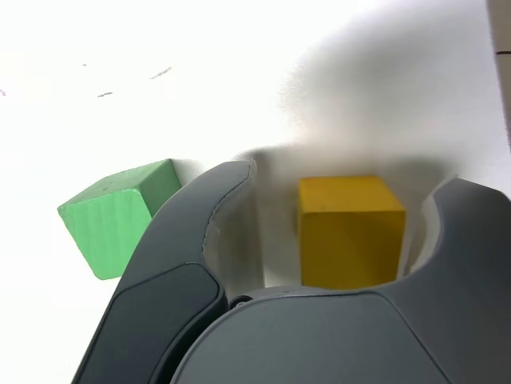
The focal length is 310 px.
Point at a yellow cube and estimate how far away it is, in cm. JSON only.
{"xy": [350, 233], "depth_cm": 12.5}
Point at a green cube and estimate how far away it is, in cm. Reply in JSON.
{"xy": [120, 217], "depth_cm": 13.2}
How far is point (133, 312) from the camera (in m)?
0.066
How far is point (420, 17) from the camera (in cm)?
12.9
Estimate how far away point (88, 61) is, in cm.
14.7
